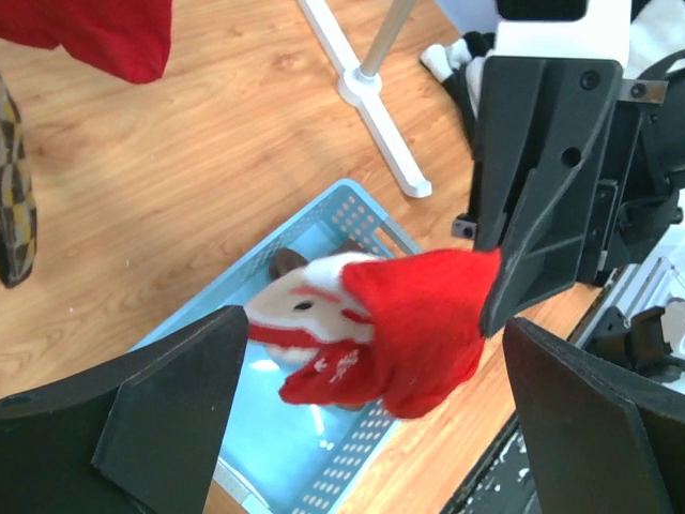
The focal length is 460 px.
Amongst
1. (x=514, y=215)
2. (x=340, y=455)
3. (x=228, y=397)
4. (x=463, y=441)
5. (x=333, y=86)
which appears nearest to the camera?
(x=228, y=397)

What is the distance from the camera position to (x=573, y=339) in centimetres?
67.0

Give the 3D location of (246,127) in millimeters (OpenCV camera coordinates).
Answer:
(-117, -158, 578)

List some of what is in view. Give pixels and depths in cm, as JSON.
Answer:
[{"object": "sock", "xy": [413, 333], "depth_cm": 14.9}]

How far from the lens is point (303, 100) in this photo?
62.7 cm

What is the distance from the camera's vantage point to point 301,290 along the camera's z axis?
153 mm

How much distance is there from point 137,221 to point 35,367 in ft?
0.532

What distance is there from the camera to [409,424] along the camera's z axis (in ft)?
1.701

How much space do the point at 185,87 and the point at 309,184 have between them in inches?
7.34

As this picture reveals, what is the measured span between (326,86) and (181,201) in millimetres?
274

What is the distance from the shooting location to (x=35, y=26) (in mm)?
325

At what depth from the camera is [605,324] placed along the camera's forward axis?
68.6 centimetres

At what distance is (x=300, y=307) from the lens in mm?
161

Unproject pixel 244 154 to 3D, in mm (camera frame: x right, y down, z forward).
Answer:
(-116, -122, 563)

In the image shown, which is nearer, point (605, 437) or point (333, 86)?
point (605, 437)

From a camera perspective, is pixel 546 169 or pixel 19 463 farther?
pixel 546 169

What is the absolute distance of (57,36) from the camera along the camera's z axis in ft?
1.058

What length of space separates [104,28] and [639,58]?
0.538 m
